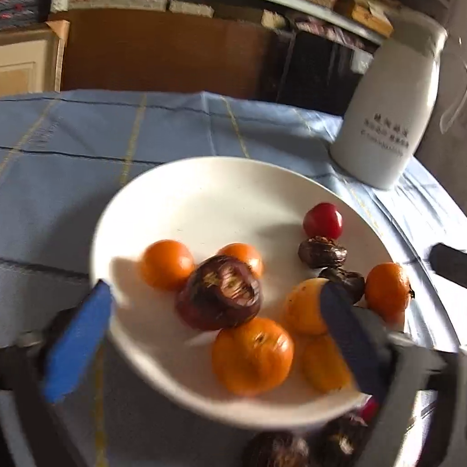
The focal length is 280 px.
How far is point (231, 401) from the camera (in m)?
0.125
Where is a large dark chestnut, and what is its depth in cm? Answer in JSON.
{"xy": [219, 293], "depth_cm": 13.4}
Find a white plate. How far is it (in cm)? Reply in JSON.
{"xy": [200, 199], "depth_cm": 26.9}
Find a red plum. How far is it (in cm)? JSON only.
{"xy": [322, 220], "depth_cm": 24.0}
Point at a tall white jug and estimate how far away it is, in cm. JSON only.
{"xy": [391, 109], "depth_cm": 33.1}
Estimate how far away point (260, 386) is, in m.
0.125
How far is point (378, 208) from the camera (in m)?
0.355
